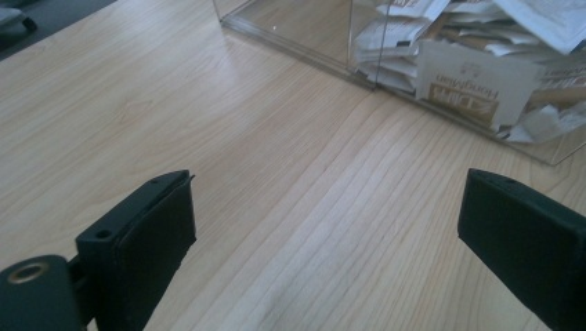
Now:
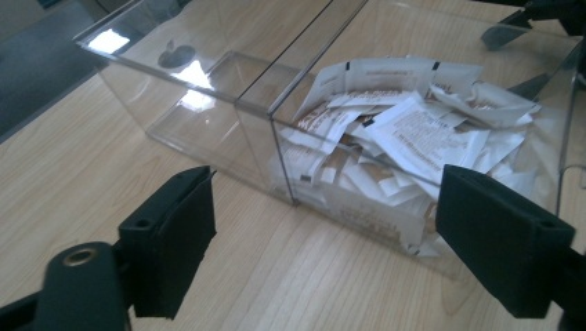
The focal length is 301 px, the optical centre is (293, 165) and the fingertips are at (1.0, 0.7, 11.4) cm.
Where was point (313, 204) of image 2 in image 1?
[396, 88]
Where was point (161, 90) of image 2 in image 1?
out of view
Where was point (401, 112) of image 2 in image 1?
out of view
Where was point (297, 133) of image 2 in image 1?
[394, 7]
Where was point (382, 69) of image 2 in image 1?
out of view
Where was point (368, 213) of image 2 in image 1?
[467, 80]
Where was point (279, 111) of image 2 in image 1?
out of view
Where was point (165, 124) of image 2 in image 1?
[248, 10]
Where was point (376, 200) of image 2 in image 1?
[486, 56]
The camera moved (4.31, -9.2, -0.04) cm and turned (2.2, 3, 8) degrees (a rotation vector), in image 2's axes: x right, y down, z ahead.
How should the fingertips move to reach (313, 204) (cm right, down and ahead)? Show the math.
In image 1: (396, 88)
Lens distortion: small
With the camera's turn undone = (396, 88) rotated by (-2.2, -3, -8) degrees = (367, 89)
Disparity in y = 89 - 204 = -115 px
Pixels from centre = 89 - 165 = -76 px
Depth = (focal length · move down - pixels from centre · move ahead) / disparity = (301 · (-9.2) - (-76) · (-0.04)) / (-115) = (-2769.2 - 3.04) / (-115) = -2772.24 / (-115) = 24.1 cm
Right of the camera = (x - centre x) · depth / focal length = (313 - 293) · 24.1 / 301 = 1.6 cm
Down from the camera = (y - centre y) · depth / focal length = (204 - 165) · 24.1 / 301 = 3.1 cm
From the fingertips = (right, down, depth) - fingertips = (1.6, 3.1, 24.1) - (1.0, 0.7, 11.4) = (0.6, 2.4, 12.7) cm
Would closing now pinch that exact spot? no
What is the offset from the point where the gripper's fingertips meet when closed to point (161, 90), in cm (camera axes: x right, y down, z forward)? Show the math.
In image 1: out of view, so can't triangulate
Depth by eye ≈ 20.8 cm
Right of the camera = (x - centre x) · depth / focal length = (161 - 293) · 20.8 / 301 = -9.1 cm
Down from the camera = (y - centre y) · depth / focal length = (90 - 165) · 20.8 / 301 = -5.2 cm
From the fingertips = (right, down, depth) - fingertips = (-9.1, -5.2, 20.8) - (1.0, 0.7, 11.4) = (-10.1, -5.9, 9.4) cm
Would closing now pinch that exact spot? no
